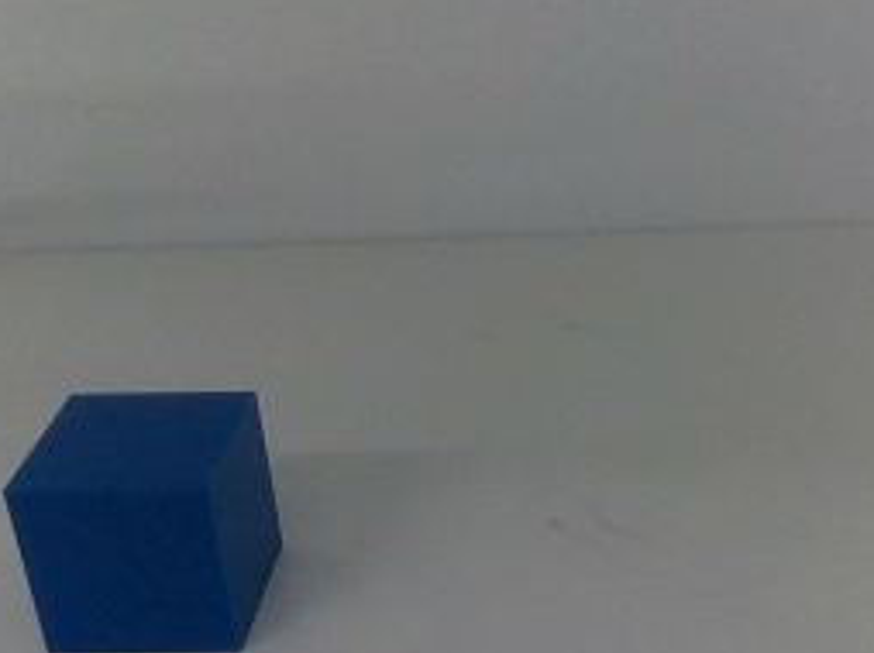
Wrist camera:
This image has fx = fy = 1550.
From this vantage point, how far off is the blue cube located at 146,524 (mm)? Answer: It's 390 millimeters away.
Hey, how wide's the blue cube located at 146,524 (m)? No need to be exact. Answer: Probably around 0.07 meters.
